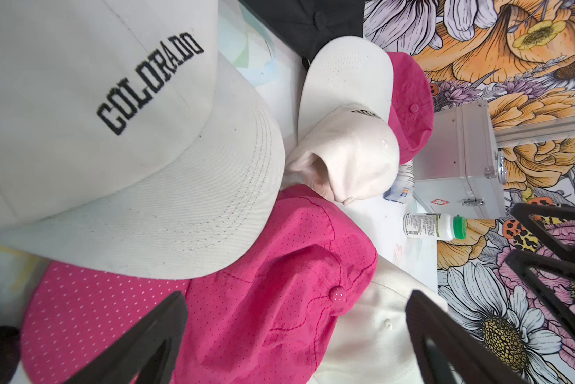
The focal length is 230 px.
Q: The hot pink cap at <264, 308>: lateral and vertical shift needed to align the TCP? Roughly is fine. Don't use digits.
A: left by three centimetres, down by seven centimetres
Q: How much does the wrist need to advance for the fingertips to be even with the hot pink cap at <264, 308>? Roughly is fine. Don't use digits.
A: five centimetres
